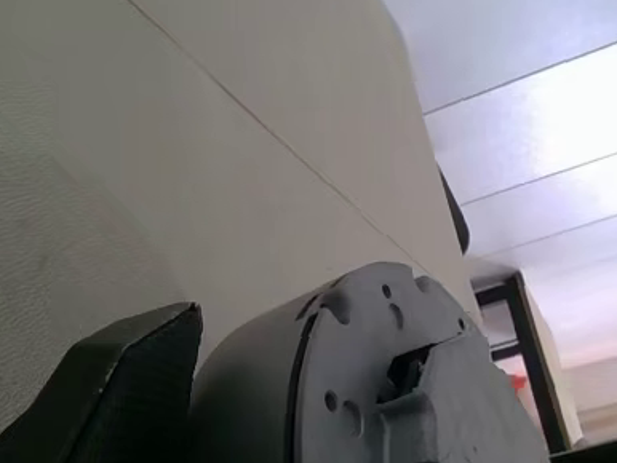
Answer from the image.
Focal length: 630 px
Operator: Tell me whether the point at (481, 102) is closer to the camera than the point at (10, 126).
Robot: No
Operator: Which of the point at (48, 83) and the point at (576, 64) is at the greater distance from the camera?
Robot: The point at (576, 64)
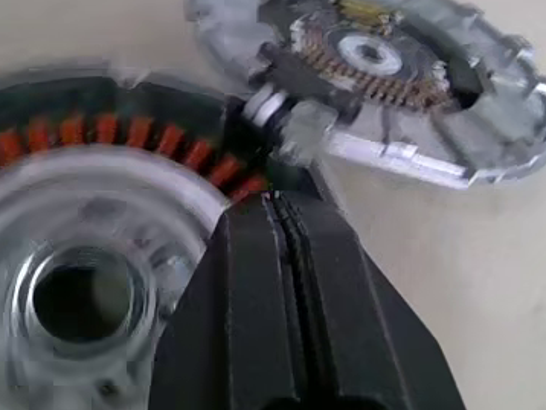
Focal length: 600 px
Operator: Tell me whether the point at (139, 293) is closer to the camera than the point at (231, 31).
Robot: Yes
Operator: Which of the point at (409, 215) and the point at (400, 345) is at the greater distance from the camera?
Robot: The point at (409, 215)
